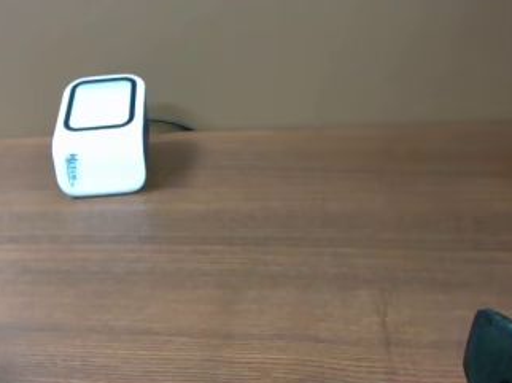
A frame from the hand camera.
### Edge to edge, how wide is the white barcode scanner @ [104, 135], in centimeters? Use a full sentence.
The width of the white barcode scanner @ [104, 135] is 9.4 cm.

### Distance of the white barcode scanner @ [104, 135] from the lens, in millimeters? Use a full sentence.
The white barcode scanner @ [104, 135] appears at a camera distance of 504 mm.

